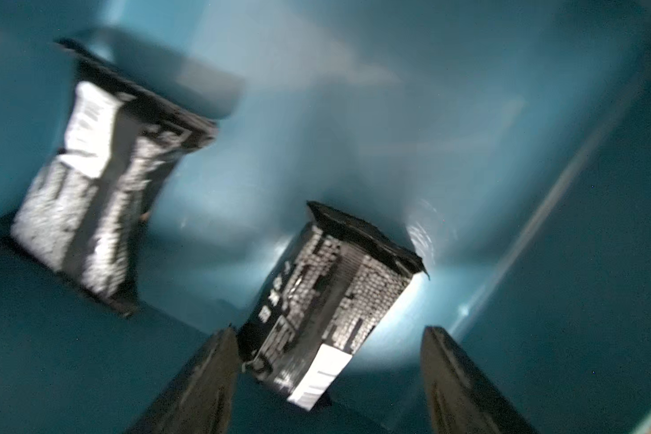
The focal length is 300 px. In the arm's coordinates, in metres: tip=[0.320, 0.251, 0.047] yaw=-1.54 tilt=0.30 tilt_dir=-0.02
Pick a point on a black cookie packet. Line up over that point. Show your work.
Black cookie packet: pixel (324, 283)
Spot straight below the gripper: (335, 315)
Error right in the image ≈ -0.004 m
Error up in the image ≈ 0.011 m
Image right, in the arm's axes = (cos(yaw), sin(yaw)) = (cos(-1.54), sin(-1.54)) = (0.031, -1.000)
Image up, in the arm's axes = (-sin(yaw), cos(yaw)) = (1.000, 0.031)
Move = error right × image right + error up × image up = -0.004 × (0.031, -1.000) + 0.011 × (1.000, 0.031) = (0.011, 0.004) m
Target = tip + move = (0.320, 0.251) + (0.011, 0.004) = (0.331, 0.255) m
Distance to move = √(0.011² + 0.004²) = 0.012 m
Lined up before moving (within 0.02 m)? 0.012 < 0.02, so yes
